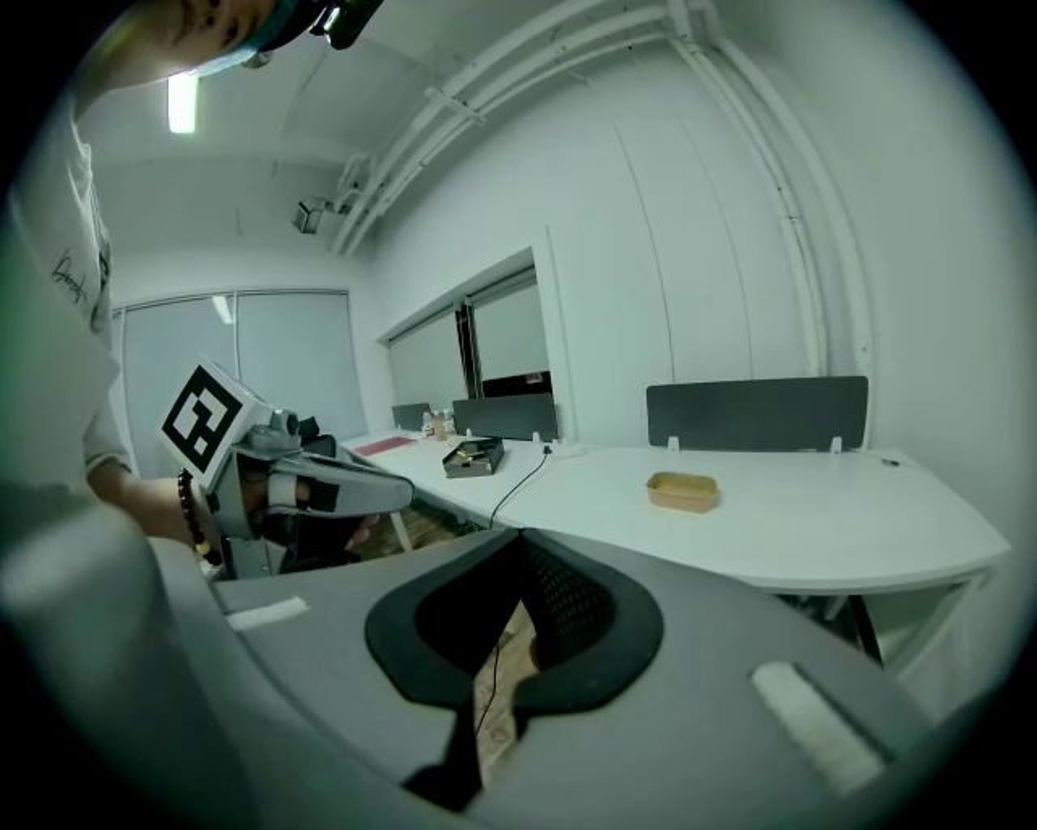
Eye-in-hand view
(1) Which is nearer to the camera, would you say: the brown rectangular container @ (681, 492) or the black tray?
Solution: brown rectangular container
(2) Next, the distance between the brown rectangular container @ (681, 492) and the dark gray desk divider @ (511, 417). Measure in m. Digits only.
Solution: 0.922
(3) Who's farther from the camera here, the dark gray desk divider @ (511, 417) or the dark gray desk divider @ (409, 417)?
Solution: dark gray desk divider @ (409, 417)
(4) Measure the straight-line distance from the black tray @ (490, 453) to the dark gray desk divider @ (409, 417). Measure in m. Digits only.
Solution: 1.516
